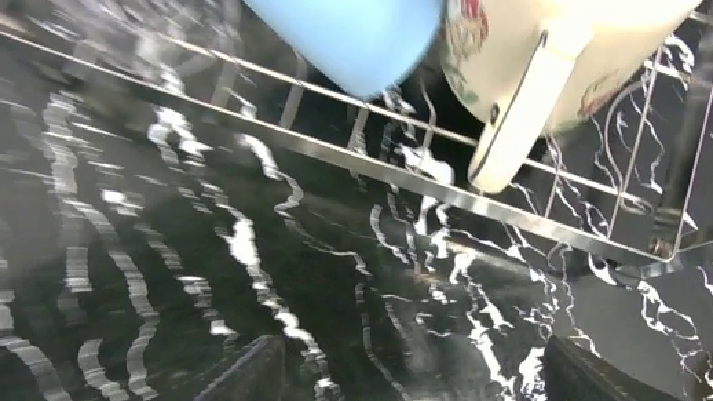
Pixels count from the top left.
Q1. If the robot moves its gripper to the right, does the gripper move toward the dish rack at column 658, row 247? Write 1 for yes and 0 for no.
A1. 1

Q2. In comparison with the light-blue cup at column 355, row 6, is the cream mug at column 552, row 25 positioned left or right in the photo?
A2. right

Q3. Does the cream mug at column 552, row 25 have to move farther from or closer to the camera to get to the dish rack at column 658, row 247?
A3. farther

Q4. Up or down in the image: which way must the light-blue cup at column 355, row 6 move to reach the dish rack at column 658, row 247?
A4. down

